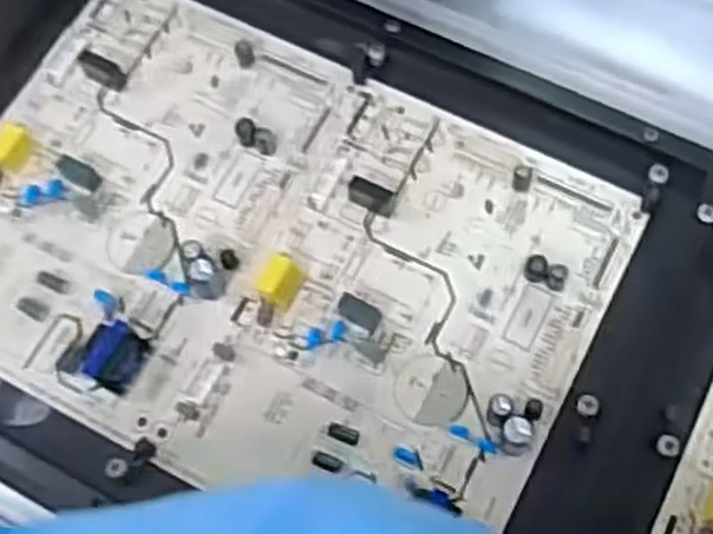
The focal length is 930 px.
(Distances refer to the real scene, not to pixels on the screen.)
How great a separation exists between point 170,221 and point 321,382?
0.103 metres

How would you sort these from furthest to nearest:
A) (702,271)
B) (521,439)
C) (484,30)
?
(484,30) > (702,271) > (521,439)

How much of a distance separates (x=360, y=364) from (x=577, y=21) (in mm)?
187

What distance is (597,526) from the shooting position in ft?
1.181

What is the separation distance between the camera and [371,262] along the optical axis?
40.9cm

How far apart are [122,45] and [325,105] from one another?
10.7 centimetres

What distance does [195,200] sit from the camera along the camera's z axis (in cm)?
42.4

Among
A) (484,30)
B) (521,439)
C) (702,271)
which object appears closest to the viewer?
(521,439)

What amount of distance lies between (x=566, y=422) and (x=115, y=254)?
0.685 feet

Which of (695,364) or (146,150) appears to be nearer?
(695,364)

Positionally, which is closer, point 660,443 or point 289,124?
point 660,443

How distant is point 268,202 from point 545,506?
17.8 cm

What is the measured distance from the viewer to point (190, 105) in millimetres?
443

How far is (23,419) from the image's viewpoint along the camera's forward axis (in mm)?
392

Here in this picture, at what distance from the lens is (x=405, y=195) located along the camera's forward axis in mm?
419

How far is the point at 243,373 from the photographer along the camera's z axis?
1.292 feet

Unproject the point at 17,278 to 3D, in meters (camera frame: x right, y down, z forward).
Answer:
(-0.150, 0.005, 0.415)

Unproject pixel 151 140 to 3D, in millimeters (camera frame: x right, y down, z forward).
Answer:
(-96, -59, 436)

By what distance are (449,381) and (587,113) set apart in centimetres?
14.0

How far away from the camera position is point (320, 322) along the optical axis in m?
0.401

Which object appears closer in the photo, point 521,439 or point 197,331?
point 521,439

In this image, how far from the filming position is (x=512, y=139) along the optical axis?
0.424m

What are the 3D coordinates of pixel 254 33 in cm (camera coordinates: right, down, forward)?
(-5.0, -11.4, 45.4)
